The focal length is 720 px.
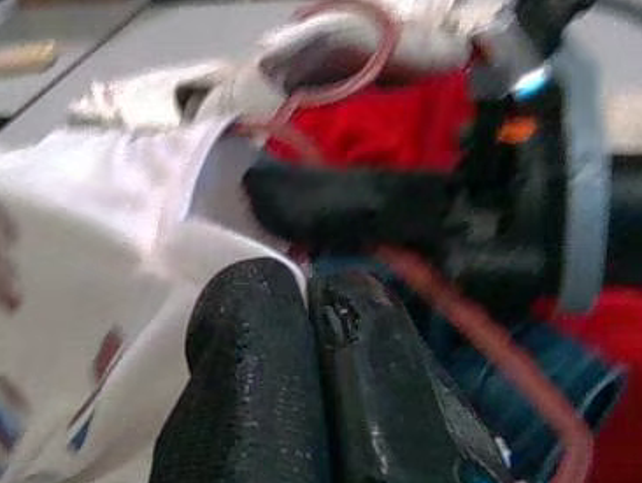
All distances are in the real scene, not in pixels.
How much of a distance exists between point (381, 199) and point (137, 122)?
1.673ft

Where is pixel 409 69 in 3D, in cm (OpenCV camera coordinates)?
(5.7, -11.2, 47.7)

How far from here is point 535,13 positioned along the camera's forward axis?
0.845ft

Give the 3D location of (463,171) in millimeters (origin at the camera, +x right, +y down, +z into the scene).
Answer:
(49, -24, 257)

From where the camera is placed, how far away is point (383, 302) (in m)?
0.081

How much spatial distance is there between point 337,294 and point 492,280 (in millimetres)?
162

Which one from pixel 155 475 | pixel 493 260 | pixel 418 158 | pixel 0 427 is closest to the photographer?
pixel 155 475

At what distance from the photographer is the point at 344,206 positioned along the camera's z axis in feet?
0.827

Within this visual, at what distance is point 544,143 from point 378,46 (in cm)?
23.5

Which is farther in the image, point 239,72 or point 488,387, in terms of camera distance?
point 239,72

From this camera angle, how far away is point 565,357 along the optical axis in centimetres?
25.2

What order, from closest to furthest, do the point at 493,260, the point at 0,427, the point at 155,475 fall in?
1. the point at 155,475
2. the point at 493,260
3. the point at 0,427

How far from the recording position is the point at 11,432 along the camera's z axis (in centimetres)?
31.5

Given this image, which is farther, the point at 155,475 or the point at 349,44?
the point at 349,44

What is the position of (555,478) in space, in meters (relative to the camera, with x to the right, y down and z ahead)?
(0.073, 0.075, 0.236)

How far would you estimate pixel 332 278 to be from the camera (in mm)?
87

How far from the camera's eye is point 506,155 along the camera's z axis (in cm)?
24.9

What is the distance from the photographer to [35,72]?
859mm

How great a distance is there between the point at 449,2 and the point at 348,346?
764mm

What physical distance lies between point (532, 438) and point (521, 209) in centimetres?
7.6

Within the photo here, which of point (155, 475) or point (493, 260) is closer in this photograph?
point (155, 475)

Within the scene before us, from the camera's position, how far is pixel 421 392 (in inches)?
2.65

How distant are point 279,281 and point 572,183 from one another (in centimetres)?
16.5
